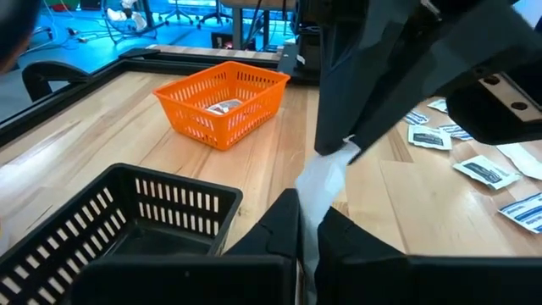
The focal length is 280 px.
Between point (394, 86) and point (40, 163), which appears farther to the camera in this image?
point (40, 163)

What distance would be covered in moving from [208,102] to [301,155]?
176 mm

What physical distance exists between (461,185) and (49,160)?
1.548 ft

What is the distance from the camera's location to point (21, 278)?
0.532 ft

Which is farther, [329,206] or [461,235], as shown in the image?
[461,235]

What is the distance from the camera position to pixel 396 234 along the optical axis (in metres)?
0.25

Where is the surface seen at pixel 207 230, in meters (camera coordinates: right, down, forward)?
(-0.055, 0.063, 0.230)

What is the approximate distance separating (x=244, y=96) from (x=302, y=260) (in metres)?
0.38

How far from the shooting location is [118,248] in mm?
223

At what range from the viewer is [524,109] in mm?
122

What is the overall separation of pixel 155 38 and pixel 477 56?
13.033 feet

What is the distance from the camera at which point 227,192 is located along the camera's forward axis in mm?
207

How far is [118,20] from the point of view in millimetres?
3529

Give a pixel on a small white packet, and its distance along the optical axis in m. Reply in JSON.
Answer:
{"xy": [326, 183], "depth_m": 0.096}

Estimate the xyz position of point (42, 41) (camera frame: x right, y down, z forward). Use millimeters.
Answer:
(-2805, -1378, 3307)

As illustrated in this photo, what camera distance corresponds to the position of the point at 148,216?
0.24m

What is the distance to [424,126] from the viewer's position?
1.338ft

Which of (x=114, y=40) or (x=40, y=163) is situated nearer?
(x=40, y=163)

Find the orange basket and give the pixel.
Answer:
[222, 107]
